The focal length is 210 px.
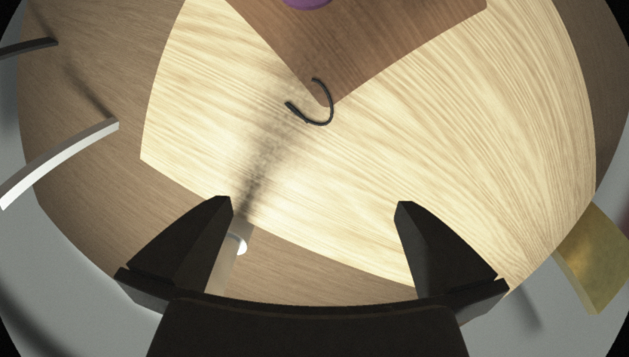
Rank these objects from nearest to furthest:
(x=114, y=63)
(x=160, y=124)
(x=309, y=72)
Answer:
(x=309, y=72) → (x=160, y=124) → (x=114, y=63)

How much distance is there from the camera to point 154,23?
735 mm

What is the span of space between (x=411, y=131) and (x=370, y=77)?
0.420 feet

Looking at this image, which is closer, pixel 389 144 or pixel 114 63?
pixel 389 144

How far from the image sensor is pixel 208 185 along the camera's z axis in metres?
0.437

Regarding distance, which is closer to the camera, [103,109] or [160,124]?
[160,124]

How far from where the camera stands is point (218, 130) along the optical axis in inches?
14.75

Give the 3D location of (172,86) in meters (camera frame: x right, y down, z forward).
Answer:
(-0.279, -0.182, 0.328)

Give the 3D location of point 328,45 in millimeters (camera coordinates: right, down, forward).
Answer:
(24, -216, 299)

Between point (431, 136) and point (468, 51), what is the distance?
19.2cm

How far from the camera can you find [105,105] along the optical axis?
95.0cm

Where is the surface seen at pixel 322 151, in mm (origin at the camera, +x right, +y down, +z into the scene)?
(14, -50, 393)

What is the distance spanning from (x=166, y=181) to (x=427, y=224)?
63.08 inches

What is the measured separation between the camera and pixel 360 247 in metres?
0.517

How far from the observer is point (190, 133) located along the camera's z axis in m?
0.377

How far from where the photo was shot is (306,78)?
32.8cm

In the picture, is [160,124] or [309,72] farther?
[160,124]

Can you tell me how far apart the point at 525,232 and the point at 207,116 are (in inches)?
42.67

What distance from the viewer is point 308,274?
165.4 cm

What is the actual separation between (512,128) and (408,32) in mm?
344

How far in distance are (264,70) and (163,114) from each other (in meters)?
0.238

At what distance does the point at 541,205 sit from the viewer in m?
0.451

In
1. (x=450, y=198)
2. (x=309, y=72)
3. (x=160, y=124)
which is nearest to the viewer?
(x=309, y=72)
